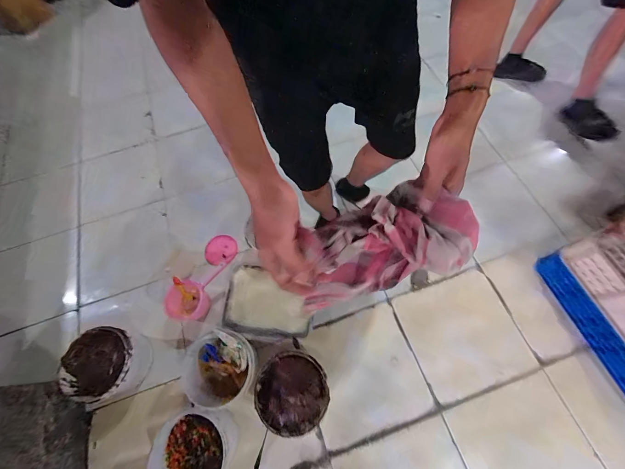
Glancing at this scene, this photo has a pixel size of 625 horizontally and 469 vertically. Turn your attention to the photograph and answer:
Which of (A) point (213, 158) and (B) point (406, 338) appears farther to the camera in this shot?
(A) point (213, 158)

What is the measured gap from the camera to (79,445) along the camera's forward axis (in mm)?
906

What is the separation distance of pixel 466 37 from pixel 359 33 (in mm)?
192

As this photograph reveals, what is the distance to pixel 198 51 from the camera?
13.33 inches

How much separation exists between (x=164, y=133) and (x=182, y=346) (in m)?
1.105

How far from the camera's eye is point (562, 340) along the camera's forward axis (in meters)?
1.010

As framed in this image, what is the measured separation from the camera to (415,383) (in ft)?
3.205

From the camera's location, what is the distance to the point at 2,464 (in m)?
0.734

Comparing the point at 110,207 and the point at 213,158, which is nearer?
the point at 110,207

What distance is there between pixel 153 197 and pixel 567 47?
243.7cm

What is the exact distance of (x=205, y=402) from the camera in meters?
0.853

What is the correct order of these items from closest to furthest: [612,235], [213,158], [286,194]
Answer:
[286,194] < [612,235] < [213,158]

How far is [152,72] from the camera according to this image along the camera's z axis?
1.586 m

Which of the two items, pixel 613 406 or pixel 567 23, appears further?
pixel 567 23

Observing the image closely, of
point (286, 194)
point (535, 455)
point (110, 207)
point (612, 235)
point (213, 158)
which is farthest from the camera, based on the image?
point (213, 158)

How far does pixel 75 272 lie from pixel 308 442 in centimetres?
116.5

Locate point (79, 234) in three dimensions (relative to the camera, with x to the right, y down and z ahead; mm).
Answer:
(-1045, 1, 1218)

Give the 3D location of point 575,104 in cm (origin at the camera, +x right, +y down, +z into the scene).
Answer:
(144.1, -71.4, 148.6)

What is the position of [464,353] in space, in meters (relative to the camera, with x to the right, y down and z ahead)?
(0.552, 0.433, 0.985)

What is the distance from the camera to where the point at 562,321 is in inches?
40.47

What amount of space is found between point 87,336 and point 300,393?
0.738 m

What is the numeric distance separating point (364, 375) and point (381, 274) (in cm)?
70.8

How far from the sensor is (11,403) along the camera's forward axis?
75.8cm
